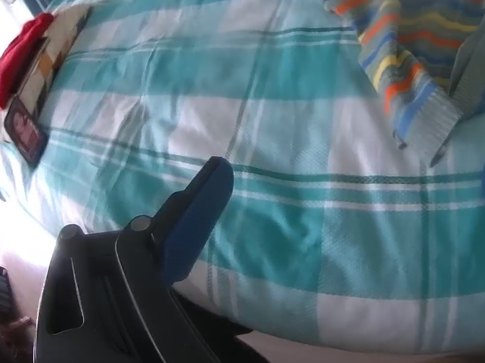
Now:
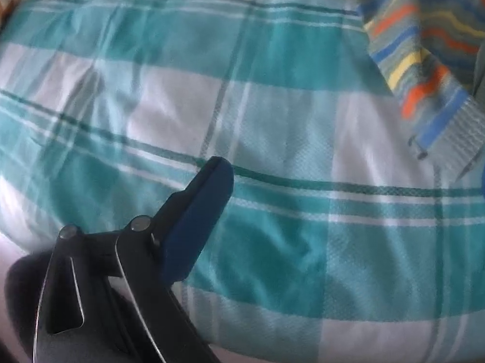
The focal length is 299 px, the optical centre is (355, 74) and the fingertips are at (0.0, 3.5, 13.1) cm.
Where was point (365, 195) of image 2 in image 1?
[357, 184]
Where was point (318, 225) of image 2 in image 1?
[316, 211]
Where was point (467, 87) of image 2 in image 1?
[440, 80]
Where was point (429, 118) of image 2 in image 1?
[401, 112]
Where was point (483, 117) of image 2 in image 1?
[450, 105]
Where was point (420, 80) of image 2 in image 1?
[393, 79]
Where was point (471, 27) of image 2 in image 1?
[459, 23]
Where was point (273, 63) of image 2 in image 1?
[282, 81]
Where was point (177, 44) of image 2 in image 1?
[205, 76]
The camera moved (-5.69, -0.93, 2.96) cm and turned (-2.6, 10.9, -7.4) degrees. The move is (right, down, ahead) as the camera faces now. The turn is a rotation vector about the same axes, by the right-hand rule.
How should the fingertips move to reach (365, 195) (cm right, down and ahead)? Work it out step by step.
Same point in image 1: (357, 184)
Lens distortion: small
Without the rotation = (357, 184) rotated by (2.6, -10.9, 7.4) degrees = (287, 167)
Disparity in x = 287 - 365 = -78 px
Pixels from centre = 287 - 355 = -68 px
Depth = (focal length · move right - pixels from centre · move ahead) / disparity = (299 · (-5.69) - (-68) · 2.96) / (-78) = (-1701.31 - (-201.28)) / (-78) = -1500.03 / (-78) = 19.2 cm
Right of the camera ≈ 0.7 cm
Down from the camera ≈ 8.3 cm
From the fingertips = (right, down, depth) - fingertips = (0.7, 8.3, 19.2) - (0.0, 3.5, 13.1) = (0.7, 4.8, 6.1) cm
Between the fingers? no
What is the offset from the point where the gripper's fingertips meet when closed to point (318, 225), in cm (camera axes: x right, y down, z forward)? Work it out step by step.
Same point in image 1: (316, 211)
Lens distortion: large, but it has little effect on this depth
Without the rotation = (316, 211) rotated by (2.6, -10.9, 7.4) degrees = (240, 191)
Disparity in x = 240 - 318 = -78 px
Pixels from centre = 240 - 355 = -115 px
Depth = (focal length · move right - pixels from centre · move ahead) / disparity = (299 · (-5.69) - (-115) · 2.96) / (-78) = (-1701.31 - (-340.4)) / (-78) = -1360.91 / (-78) = 17.4 cm
Right of the camera ≈ -2.4 cm
Down from the camera ≈ 9.8 cm
From the fingertips = (right, down, depth) - fingertips = (-2.4, 9.8, 17.4) - (0.0, 3.5, 13.1) = (-2.4, 6.3, 4.3) cm
Between the fingers? no
